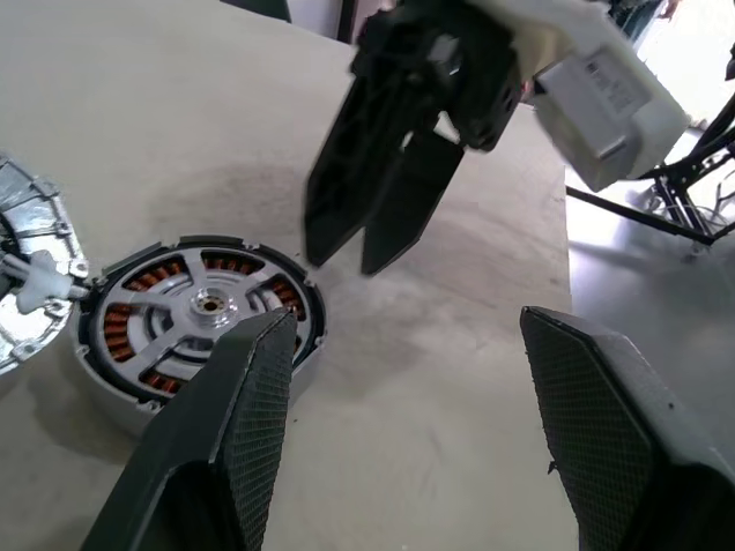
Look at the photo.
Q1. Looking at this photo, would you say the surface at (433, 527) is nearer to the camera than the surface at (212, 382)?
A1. nope

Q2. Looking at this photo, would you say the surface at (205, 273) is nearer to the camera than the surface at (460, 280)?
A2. yep

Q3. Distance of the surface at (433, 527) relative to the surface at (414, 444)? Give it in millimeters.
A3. 31 mm

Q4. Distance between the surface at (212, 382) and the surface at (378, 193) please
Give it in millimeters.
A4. 109 mm

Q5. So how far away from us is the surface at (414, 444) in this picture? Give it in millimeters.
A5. 179 mm

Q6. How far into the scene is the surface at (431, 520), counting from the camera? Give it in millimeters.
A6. 157 mm

